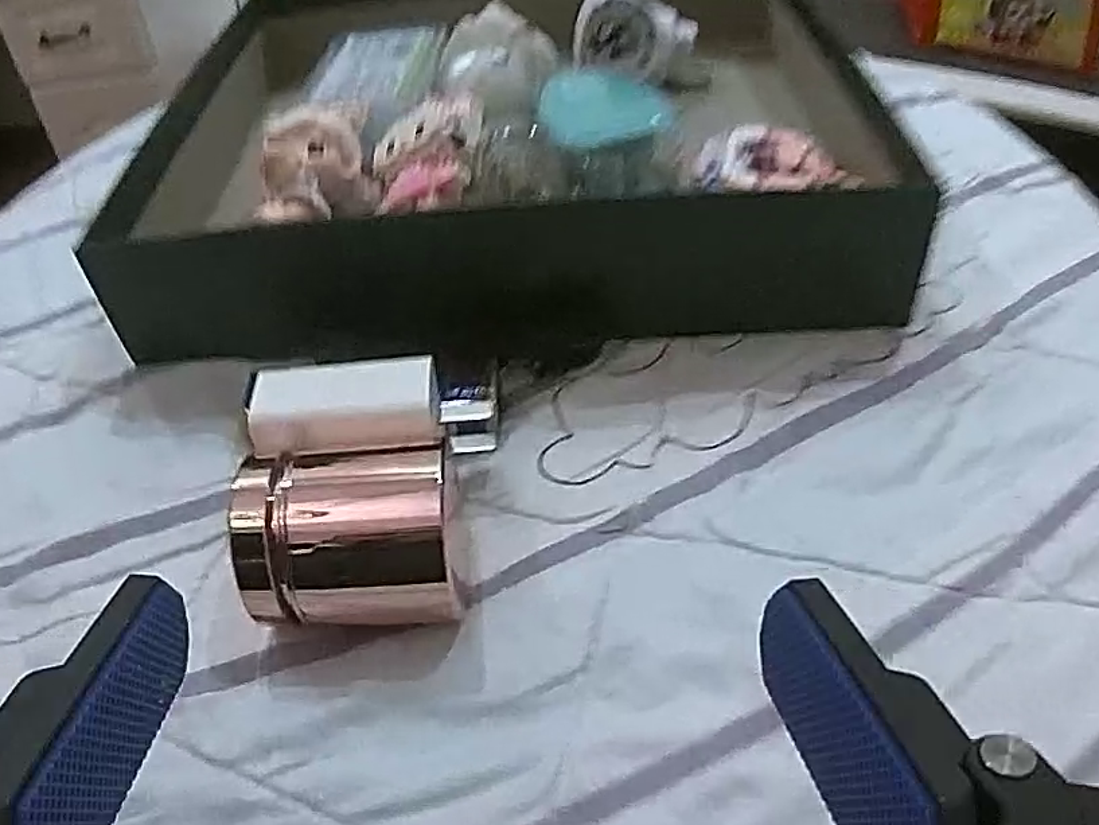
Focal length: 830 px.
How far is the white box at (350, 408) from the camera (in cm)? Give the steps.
Actual span ≈ 5.2 cm
Edge pixels: (245, 417), (440, 402)
Span in pixels = √((440 − 245)² + (417 − 402)²) = 196 px
Distance from the camera = focal length × actual span / span in pixels = 830 × 5.2 / 196 = 22.0 cm
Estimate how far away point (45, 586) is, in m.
0.22
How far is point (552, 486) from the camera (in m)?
0.23
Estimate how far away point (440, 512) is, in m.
0.18
